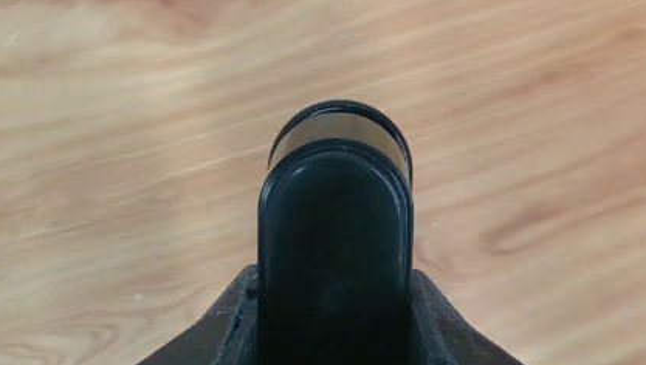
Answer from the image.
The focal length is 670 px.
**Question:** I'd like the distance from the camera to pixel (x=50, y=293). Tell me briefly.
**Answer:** Maybe 34 cm.

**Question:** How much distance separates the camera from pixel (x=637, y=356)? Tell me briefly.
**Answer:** Roughly 37 cm.

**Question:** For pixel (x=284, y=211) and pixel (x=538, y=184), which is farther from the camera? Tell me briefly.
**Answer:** Farther: pixel (x=538, y=184)

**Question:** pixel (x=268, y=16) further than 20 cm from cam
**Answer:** Yes.

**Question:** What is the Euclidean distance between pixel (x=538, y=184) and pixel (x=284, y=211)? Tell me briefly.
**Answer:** Somewhere around 30 cm.

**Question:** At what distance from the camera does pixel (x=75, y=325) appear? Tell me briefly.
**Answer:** Estimated at 34 cm.

